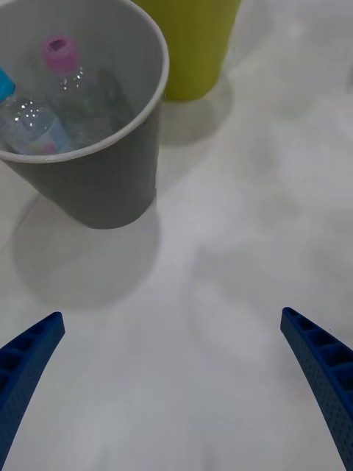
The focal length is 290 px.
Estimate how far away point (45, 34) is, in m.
0.31
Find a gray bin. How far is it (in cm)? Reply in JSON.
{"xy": [119, 179], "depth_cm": 29.2}
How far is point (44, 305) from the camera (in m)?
0.41
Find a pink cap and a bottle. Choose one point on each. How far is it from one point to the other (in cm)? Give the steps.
Pink cap: at (58, 54), depth ≈ 28.4 cm
Bottle: at (77, 96), depth ≈ 32.1 cm
Difference across the image ≈ 2.4 cm
Depth difference = 32.1 - 28.4 = 3.7 cm
Total distance = sqrt(difference across the image^2 + depth difference^2) = sqrt(2.4^2 + 3.7^2) = 4.4 cm
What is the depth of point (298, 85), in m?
0.54
